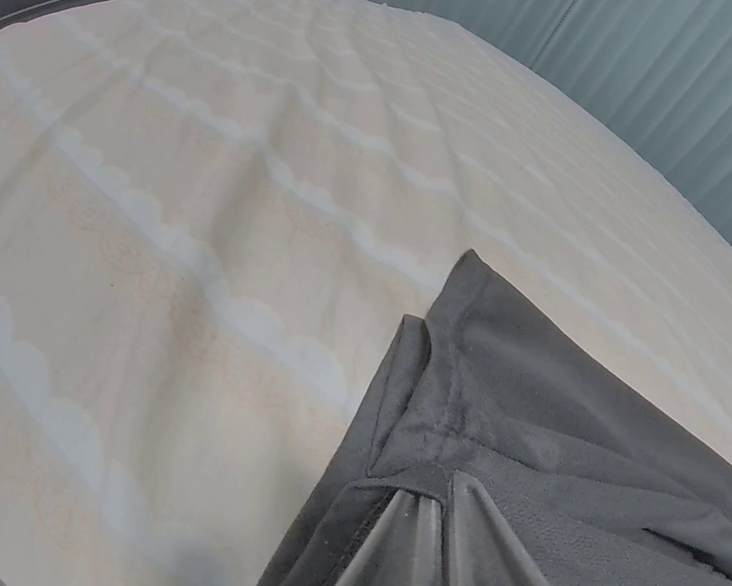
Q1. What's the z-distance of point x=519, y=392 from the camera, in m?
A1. 0.128

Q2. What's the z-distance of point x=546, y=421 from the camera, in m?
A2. 0.123

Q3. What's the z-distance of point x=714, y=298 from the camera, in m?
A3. 0.356

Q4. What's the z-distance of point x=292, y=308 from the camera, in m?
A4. 0.139

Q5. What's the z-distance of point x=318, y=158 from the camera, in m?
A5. 0.204

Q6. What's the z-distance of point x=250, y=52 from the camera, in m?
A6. 0.277

